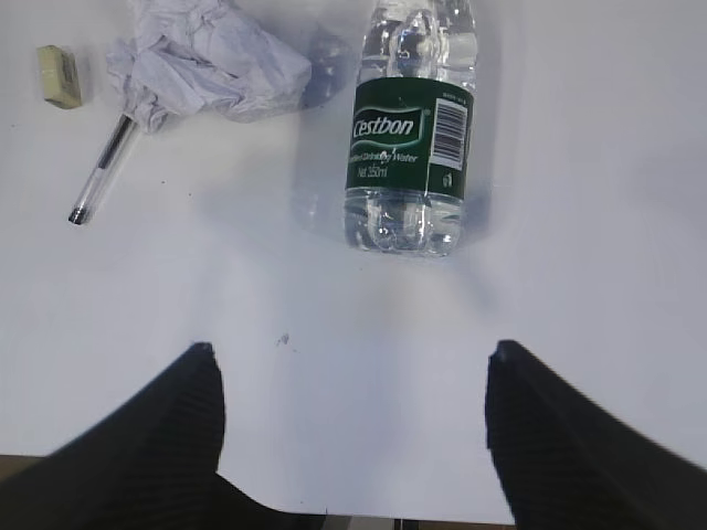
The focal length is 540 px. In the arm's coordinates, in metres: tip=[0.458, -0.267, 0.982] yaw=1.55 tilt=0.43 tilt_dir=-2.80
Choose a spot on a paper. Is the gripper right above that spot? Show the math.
Paper: at (197, 55)
Where the gripper would land: (397, 279)
Gap right in the image: about -0.108 m
Gap up in the image: about 0.124 m
Image right, in the arm's axes = (cos(yaw), sin(yaw)) = (cos(1.55), sin(1.55)) = (0.021, 1.000)
Image up, in the arm's axes = (-sin(yaw), cos(yaw)) = (-1.000, 0.021)
Move = gap right * image right + gap up * image up = -0.108 * (0.021, 1.000) + 0.124 * (-1.000, 0.021) = (-0.126, -0.105) m
Target = tip + move = (0.458, -0.267) + (-0.126, -0.105) = (0.332, -0.372) m
Length of the move = sqrt((-0.126)^2 + (-0.105)^2) = 0.164 m
Lined up (within 0.02 m)? 0.164 >= 0.02, so no
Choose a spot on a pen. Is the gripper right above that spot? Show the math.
Pen: at (84, 209)
Where the gripper would land: (397, 279)
Gap right in the image: about -0.193 m
Gap up in the image: about 0.042 m
Image right, in the arm's axes = (cos(yaw), sin(yaw)) = (cos(1.55), sin(1.55)) = (0.021, 1.000)
Image up, in the arm's axes = (-sin(yaw), cos(yaw)) = (-1.000, 0.021)
Move = gap right * image right + gap up * image up = -0.193 * (0.021, 1.000) + 0.042 * (-1.000, 0.021) = (-0.046, -0.192) m
Target = tip + move = (0.458, -0.267) + (-0.046, -0.192) = (0.412, -0.459) m
Length of the move = sqrt((-0.046)^2 + (-0.192)^2) = 0.197 m
Lined up (within 0.02 m)? 0.197 >= 0.02, so no
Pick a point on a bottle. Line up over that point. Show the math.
Bottle: at (415, 88)
Where the gripper would land: (397, 279)
Gap right in the image: about 0.011 m
Gap up in the image: about 0.096 m
Image right, in the arm's axes = (cos(yaw), sin(yaw)) = (cos(1.55), sin(1.55)) = (0.021, 1.000)
Image up, in the arm's axes = (-sin(yaw), cos(yaw)) = (-1.000, 0.021)
Move = gap right * image right + gap up * image up = 0.011 * (0.021, 1.000) + 0.096 * (-1.000, 0.021) = (-0.096, 0.013) m
Target = tip + move = (0.458, -0.267) + (-0.096, 0.013) = (0.362, -0.254) m
Length of the move = sqrt((-0.096)^2 + 0.013^2) = 0.097 m
Lined up to begin with (within 0.02 m)? 0.097 >= 0.02, so no
